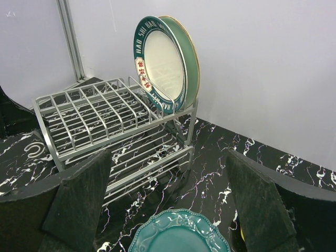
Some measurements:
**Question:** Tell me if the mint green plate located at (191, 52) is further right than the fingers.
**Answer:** yes

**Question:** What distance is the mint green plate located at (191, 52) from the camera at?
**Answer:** 36.1cm

